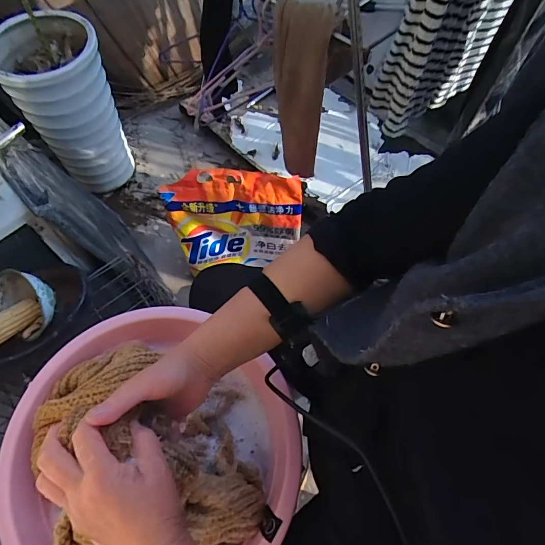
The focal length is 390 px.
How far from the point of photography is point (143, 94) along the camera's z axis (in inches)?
57.13

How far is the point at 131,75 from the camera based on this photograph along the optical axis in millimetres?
1387

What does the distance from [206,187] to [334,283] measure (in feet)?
1.890

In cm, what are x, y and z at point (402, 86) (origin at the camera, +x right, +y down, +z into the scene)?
(21.6, -31.2, 66.9)

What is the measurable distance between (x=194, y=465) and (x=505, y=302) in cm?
32.5

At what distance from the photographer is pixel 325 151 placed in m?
1.343

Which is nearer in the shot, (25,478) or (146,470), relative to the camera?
(146,470)

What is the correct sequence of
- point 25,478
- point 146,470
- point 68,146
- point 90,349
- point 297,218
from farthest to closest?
point 68,146 → point 297,218 → point 90,349 → point 25,478 → point 146,470

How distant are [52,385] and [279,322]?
32.7 centimetres

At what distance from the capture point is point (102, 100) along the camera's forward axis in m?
1.081

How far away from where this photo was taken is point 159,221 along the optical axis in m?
1.272

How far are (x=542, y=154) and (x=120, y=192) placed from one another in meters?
1.328

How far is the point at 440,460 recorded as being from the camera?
26.2 centimetres

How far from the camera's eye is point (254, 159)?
4.388 ft

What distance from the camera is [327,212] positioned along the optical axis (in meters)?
1.236

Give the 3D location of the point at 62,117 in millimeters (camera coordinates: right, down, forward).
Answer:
(-559, -410, 1016)

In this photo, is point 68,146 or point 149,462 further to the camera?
point 68,146

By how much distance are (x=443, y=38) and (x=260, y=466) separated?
703 mm

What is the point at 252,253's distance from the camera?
1056 mm

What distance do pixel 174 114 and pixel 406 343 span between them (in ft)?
4.785

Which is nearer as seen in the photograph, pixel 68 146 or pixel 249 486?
pixel 249 486

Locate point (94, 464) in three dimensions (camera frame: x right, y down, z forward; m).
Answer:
(-0.143, 0.153, 0.304)

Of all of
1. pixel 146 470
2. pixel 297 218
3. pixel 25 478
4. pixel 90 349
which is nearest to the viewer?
pixel 146 470
